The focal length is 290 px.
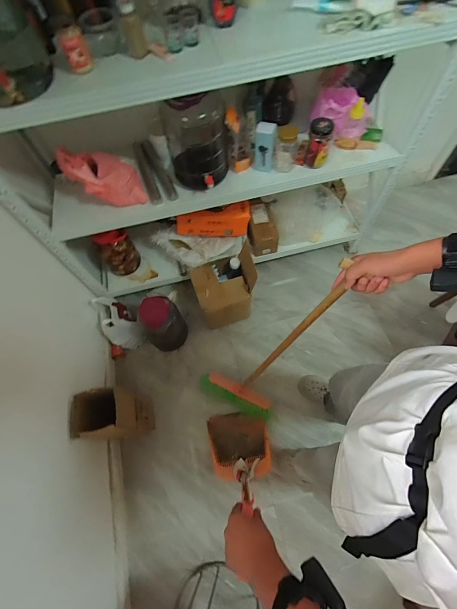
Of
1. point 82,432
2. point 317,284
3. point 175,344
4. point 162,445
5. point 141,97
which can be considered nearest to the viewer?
point 141,97

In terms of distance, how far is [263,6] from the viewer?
29.80 inches

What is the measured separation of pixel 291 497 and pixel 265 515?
0.414 feet

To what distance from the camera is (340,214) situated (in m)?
1.573

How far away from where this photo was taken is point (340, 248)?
5.623 feet

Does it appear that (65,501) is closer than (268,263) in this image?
Yes

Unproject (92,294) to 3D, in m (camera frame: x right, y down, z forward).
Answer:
(-0.679, -0.050, 1.429)

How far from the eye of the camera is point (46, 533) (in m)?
1.128

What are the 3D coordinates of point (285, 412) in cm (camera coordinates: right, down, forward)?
(26.8, 50.9, 134.9)

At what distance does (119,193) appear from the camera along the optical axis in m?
1.028

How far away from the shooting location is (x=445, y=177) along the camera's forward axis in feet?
6.557

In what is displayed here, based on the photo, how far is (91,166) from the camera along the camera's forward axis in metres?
0.973

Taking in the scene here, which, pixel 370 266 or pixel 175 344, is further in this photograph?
pixel 175 344

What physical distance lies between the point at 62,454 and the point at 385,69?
214.9cm

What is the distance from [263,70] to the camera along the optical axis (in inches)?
28.88

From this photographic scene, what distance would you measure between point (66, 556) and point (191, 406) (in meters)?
0.717

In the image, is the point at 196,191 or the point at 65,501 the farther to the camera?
the point at 65,501

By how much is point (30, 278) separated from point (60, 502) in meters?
0.974

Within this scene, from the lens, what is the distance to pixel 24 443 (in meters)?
1.250

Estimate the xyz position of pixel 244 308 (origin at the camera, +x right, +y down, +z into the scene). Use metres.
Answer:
(0.081, 0.021, 1.406)

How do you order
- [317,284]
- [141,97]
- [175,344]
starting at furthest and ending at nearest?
[317,284] > [175,344] > [141,97]

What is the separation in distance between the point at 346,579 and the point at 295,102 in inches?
72.63

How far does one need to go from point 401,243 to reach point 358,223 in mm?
373
